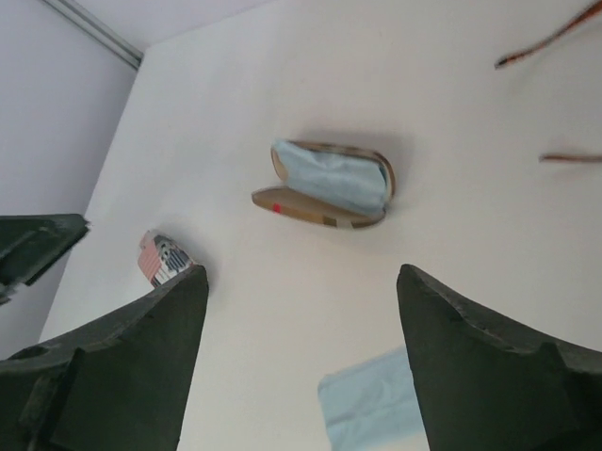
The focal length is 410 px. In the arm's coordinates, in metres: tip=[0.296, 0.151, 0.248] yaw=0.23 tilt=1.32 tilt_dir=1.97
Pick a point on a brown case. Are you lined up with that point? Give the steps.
Brown case: pixel (282, 201)
Where the gripper would land if it went straight down: (461, 336)
Offset right in the image ≈ -0.157 m
Offset up in the image ≈ 0.149 m
Image right, in the arm's axes = (cos(yaw), sin(yaw)) = (cos(0.23), sin(0.23)) = (0.974, 0.228)
Image up, in the arm's axes = (-sin(yaw), cos(yaw)) = (-0.228, 0.974)
Move = offset right × image right + offset up × image up = -0.157 × (0.974, 0.228) + 0.149 × (-0.228, 0.974) = (-0.187, 0.109) m
Target = tip + move = (0.296, 0.151) + (-0.187, 0.109) = (0.109, 0.260) m
Distance to move = √((-0.187)² + 0.109²) = 0.216 m
Lined up (within 0.02 m)? 0.216 ≥ 0.02, so no
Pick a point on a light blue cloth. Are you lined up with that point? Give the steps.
Light blue cloth: pixel (337, 178)
Where the gripper would land if it went straight down: (461, 336)
Offset right in the image ≈ -0.097 m
Offset up in the image ≈ 0.165 m
Image right, in the arm's axes = (cos(yaw), sin(yaw)) = (cos(0.23), sin(0.23)) = (0.974, 0.228)
Image up, in the arm's axes = (-sin(yaw), cos(yaw)) = (-0.228, 0.974)
Move = offset right × image right + offset up × image up = -0.097 × (0.974, 0.228) + 0.165 × (-0.228, 0.974) = (-0.132, 0.139) m
Target = tip + move = (0.296, 0.151) + (-0.132, 0.139) = (0.164, 0.290) m
Distance to move = √((-0.132)² + 0.139²) = 0.192 m
Lined up (within 0.02 m)? 0.192 ≥ 0.02, so no
